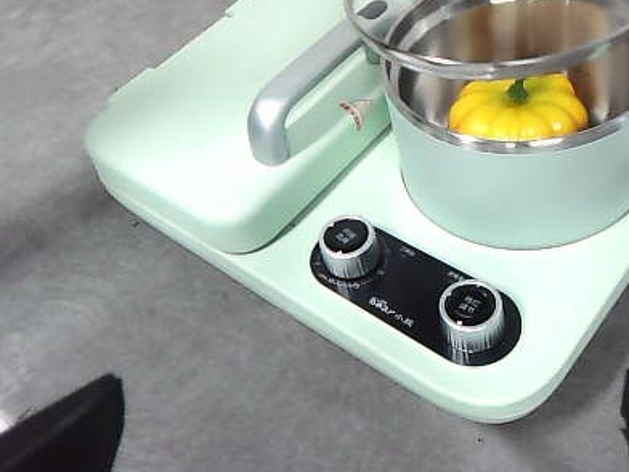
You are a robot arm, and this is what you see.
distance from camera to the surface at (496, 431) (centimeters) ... 40
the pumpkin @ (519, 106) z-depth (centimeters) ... 40
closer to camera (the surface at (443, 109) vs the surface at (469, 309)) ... surface at (469, 309)
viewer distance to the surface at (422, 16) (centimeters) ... 42
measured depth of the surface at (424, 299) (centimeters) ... 40
